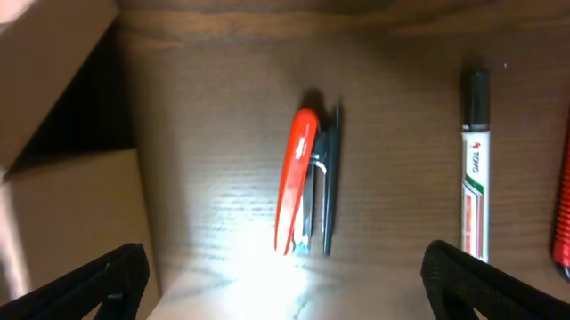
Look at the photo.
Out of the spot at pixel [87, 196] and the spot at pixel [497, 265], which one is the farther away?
spot at pixel [497, 265]
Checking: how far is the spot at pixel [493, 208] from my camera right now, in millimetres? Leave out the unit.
199
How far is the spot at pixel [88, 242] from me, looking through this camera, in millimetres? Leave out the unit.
165
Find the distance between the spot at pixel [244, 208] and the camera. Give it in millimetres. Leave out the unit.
221
